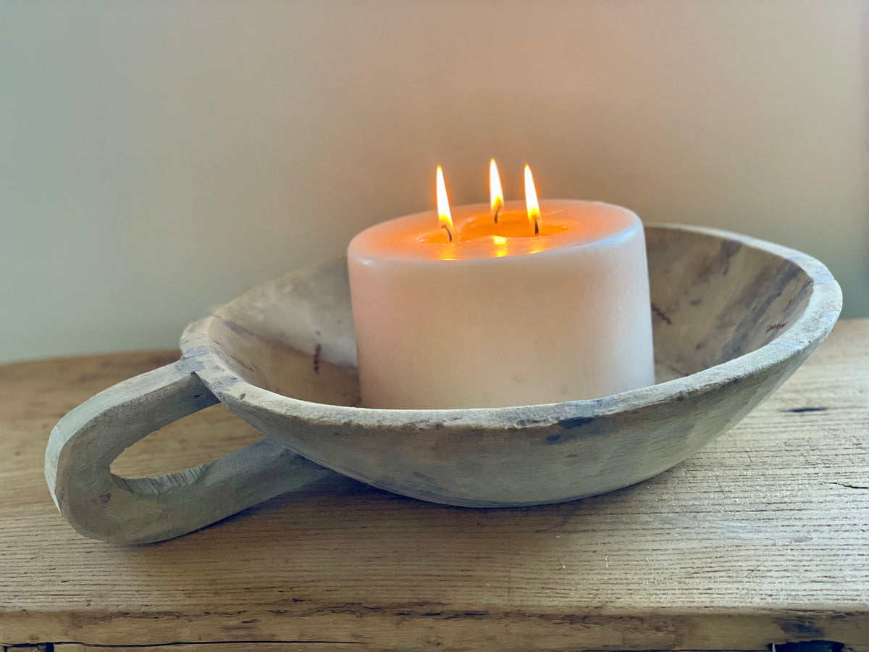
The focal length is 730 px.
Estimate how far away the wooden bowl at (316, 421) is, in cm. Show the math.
Edge pixels: (59, 422), (831, 331)
True size ≈ 38.0 cm
Size in the image = √((831 − 59)² + (422 − 331)²) = 777 px
Distance from the camera = focal length × true size / size in the image = 730 × 38.0 / 777 = 35.7 cm
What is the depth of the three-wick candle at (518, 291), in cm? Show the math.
Edge pixels: (351, 304), (650, 304)
True size ≈ 16.5 cm
Size in the image = 650 − 351 = 299 px
Distance from the camera = focal length × true size / size in the image = 730 × 16.5 / 299 = 40.3 cm
